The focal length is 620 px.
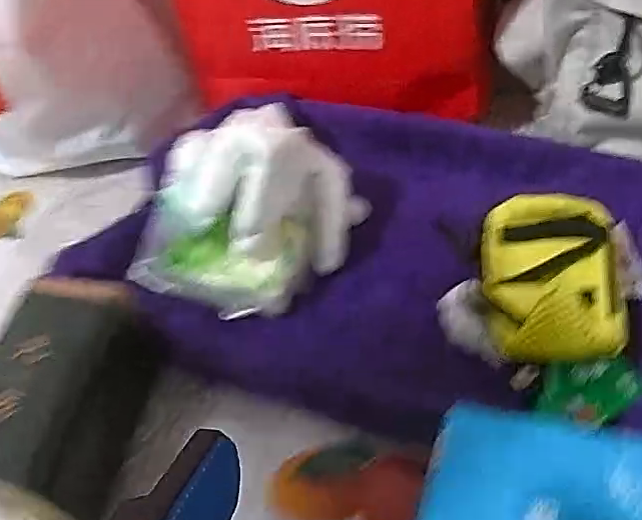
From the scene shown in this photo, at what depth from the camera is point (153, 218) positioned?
0.392 metres

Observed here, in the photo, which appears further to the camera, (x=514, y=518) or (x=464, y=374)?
(x=464, y=374)

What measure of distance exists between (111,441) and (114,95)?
0.281m

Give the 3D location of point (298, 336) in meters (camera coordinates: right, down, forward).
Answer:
(-0.013, 0.042, 0.337)

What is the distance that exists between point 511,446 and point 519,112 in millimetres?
327

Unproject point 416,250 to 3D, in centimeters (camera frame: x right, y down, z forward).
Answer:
(5.8, -0.6, 37.2)

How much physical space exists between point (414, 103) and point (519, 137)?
0.281 feet

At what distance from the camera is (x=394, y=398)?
0.878 ft

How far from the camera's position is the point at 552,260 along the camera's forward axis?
0.991 ft

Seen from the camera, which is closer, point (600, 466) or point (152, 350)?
point (600, 466)

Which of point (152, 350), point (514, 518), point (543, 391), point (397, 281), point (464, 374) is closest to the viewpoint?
point (514, 518)

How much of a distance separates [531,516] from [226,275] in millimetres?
217

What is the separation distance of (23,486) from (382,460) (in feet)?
0.558

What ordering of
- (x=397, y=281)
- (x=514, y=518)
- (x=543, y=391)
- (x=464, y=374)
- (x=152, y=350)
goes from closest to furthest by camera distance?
(x=514, y=518), (x=543, y=391), (x=464, y=374), (x=152, y=350), (x=397, y=281)

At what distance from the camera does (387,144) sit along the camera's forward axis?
429 mm

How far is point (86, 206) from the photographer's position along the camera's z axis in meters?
0.478

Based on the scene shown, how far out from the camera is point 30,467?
0.802ft

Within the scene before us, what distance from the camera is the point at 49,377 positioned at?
0.907 ft

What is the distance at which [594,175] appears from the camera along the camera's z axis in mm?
362

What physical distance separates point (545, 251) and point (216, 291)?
0.183 meters

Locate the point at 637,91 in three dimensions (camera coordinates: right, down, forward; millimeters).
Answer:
(185, -104, 324)

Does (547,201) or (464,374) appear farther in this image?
(547,201)

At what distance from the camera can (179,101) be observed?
50.5 cm
